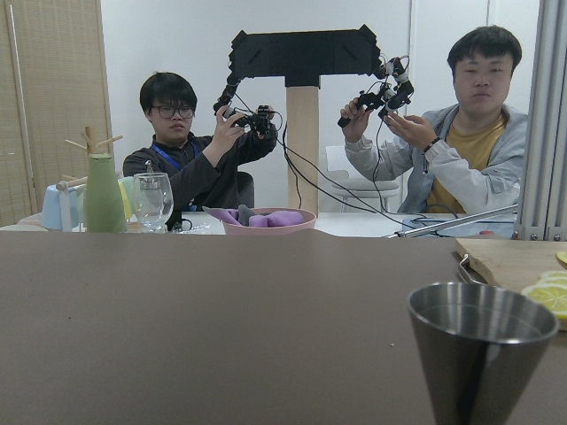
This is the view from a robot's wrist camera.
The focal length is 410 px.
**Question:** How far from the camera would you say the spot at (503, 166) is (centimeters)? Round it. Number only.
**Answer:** 123

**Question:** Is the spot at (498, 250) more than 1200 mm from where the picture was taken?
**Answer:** No

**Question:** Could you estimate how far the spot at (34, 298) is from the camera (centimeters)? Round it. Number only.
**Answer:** 44

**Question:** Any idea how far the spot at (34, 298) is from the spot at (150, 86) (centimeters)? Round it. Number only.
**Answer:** 106

